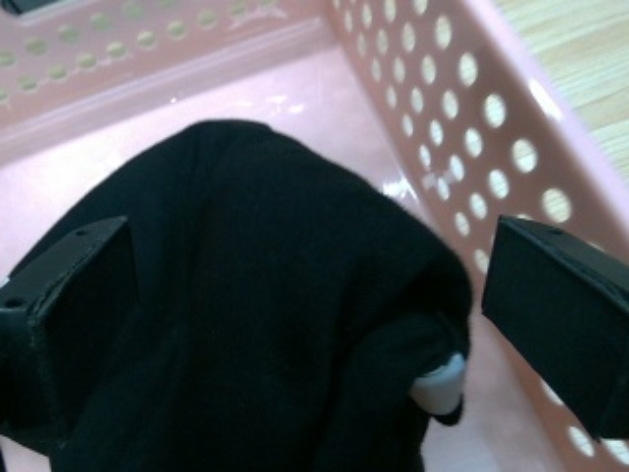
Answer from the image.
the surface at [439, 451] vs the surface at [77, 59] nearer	the surface at [439, 451]
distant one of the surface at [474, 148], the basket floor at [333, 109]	the basket floor at [333, 109]
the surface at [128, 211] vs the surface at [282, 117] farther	the surface at [282, 117]
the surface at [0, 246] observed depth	18.2 cm
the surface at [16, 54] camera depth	17.3 cm
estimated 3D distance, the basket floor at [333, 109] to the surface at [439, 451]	14.7 cm
